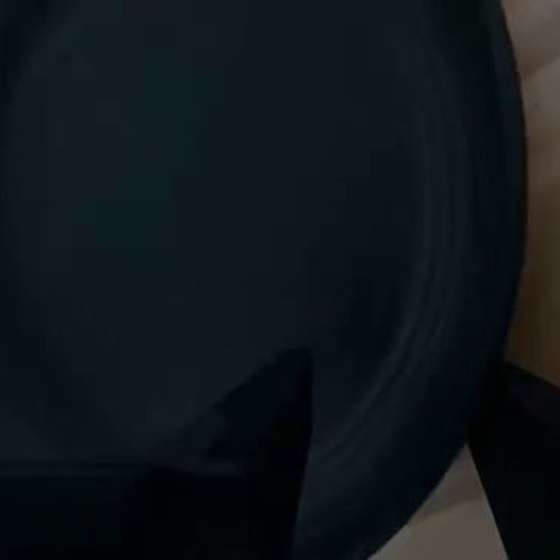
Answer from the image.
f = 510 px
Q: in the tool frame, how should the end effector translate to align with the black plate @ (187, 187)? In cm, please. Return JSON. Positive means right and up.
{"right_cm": -5.2, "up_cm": 3.5}
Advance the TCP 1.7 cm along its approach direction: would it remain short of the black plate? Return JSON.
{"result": true}
